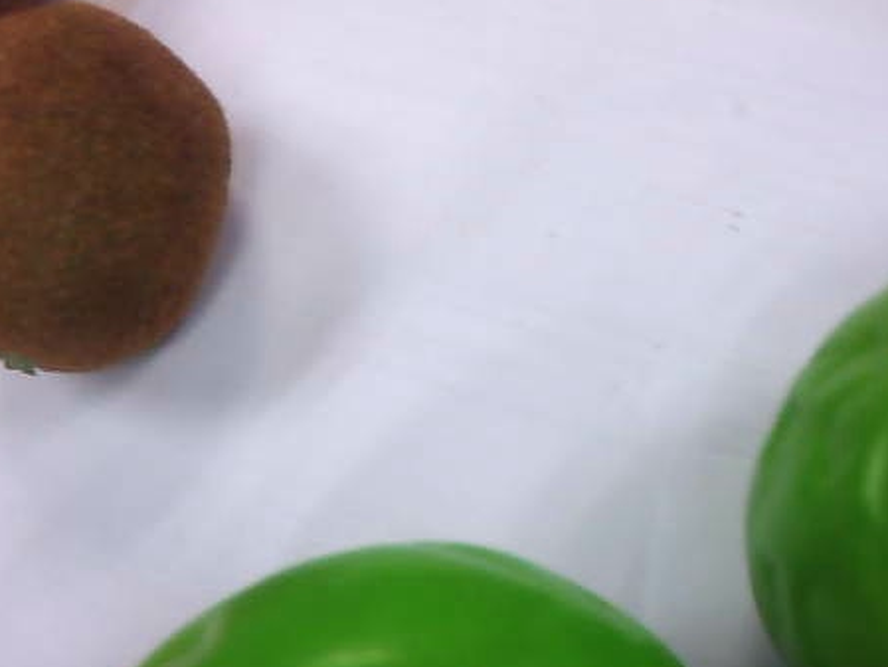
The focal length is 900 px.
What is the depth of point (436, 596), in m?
0.090
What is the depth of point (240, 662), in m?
0.085
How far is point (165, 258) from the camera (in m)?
0.170
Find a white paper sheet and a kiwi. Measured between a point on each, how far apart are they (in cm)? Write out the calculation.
White paper sheet: at (554, 220), depth ≈ 19.4 cm
Kiwi: at (58, 190), depth ≈ 15.8 cm
Difference across the image ≈ 8.9 cm
Depth difference = 19.4 - 15.8 = 3.6 cm
Distance = √(difference across the image² + depth difference²) = √(8.9² + 3.6²) = 9.6 cm
